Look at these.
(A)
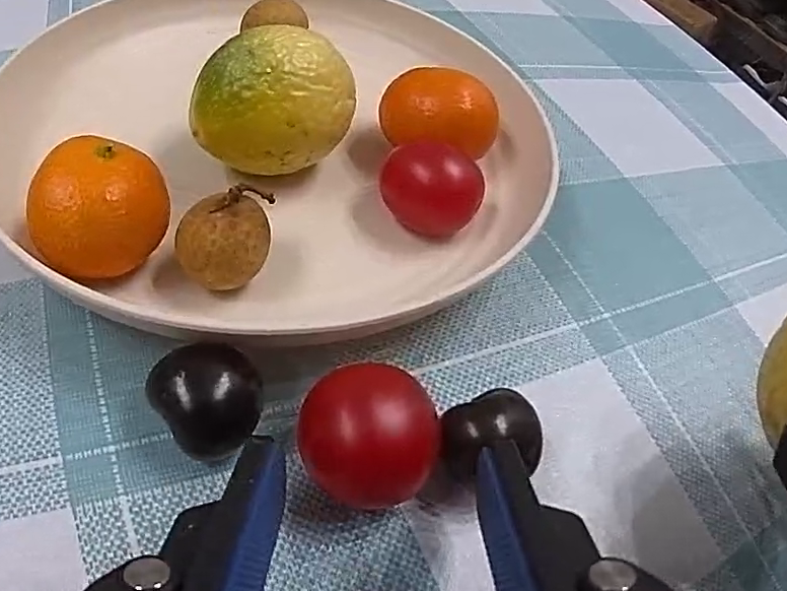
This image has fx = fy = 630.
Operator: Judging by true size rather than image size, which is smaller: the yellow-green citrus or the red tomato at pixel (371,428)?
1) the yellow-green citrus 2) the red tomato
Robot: 2
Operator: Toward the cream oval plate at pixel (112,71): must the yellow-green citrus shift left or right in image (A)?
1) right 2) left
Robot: 2
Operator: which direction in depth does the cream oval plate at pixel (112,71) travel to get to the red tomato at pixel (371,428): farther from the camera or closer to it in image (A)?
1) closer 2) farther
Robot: 1
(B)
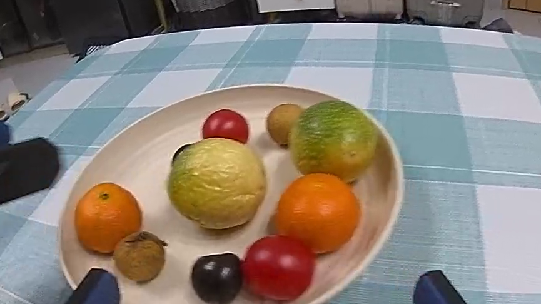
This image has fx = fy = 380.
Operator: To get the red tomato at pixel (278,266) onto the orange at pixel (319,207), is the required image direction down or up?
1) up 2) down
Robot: 1
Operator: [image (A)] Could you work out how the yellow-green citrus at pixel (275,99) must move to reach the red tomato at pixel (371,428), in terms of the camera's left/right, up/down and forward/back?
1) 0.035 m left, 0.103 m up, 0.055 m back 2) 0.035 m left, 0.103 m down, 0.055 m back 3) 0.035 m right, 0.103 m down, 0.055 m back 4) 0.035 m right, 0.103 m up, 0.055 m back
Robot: 3
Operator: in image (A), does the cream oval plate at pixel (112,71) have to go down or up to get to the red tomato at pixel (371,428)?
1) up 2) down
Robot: 2
